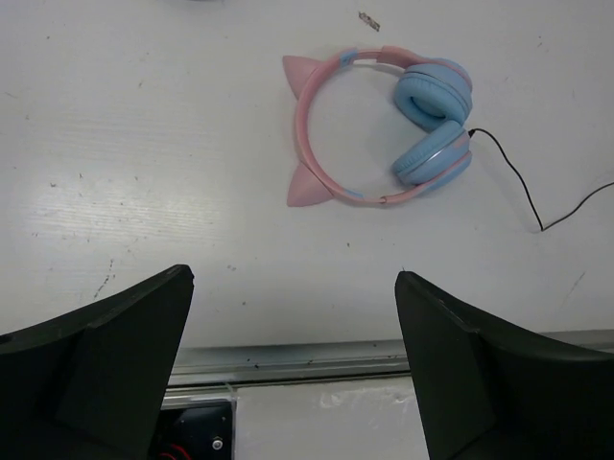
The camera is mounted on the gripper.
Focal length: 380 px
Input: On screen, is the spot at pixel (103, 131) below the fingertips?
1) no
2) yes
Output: 1)
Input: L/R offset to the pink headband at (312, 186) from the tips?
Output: Right by 1cm.
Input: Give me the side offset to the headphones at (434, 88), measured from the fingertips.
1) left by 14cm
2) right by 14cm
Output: 2)
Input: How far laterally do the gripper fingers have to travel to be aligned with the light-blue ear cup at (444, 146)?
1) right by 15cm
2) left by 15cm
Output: 1)
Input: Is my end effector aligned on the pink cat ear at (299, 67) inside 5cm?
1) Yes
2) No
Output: 2)
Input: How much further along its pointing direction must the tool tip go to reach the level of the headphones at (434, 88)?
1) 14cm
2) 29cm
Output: 2)
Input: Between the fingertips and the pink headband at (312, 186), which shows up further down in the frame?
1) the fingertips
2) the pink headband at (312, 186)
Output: 1)
